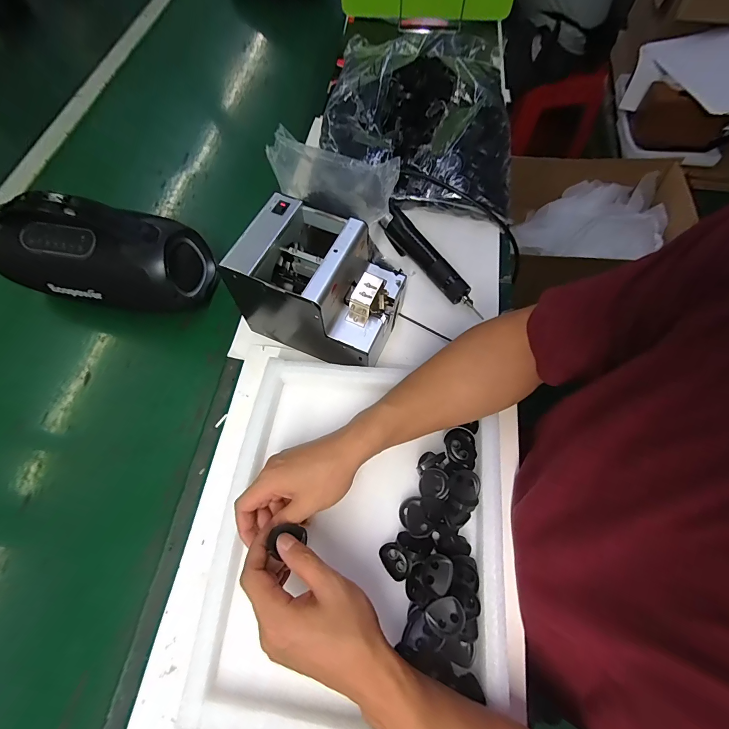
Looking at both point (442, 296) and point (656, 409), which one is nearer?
point (656, 409)

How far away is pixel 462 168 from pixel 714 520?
1.761 feet

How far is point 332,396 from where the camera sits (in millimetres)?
436

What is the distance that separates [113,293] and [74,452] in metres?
0.215

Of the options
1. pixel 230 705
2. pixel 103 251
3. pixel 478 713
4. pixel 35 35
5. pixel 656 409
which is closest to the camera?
pixel 656 409

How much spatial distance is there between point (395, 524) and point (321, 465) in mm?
117

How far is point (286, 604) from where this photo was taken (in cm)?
27.4

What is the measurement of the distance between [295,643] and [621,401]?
0.298m

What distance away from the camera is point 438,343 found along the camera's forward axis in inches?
19.57

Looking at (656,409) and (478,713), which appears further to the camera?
(478,713)

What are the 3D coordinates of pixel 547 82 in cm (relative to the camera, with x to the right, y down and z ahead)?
(62.5, -96.1, 121.0)

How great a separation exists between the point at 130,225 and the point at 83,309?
177 millimetres

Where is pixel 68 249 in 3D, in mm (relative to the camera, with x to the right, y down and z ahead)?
(-375, -146, 449)

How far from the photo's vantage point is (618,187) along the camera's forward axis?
1.043 m

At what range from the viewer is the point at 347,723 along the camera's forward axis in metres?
0.308

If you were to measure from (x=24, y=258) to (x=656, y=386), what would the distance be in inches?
27.02

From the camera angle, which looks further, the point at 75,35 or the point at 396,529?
the point at 75,35

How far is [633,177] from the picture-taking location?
101.7 cm

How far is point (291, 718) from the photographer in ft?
1.003

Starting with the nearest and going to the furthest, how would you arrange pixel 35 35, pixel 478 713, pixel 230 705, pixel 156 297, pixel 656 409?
pixel 656 409
pixel 478 713
pixel 230 705
pixel 156 297
pixel 35 35

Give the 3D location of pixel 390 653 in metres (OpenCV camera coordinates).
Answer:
(0.020, 0.223, 0.274)

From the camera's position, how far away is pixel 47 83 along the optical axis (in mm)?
1039

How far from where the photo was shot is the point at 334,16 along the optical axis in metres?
0.984
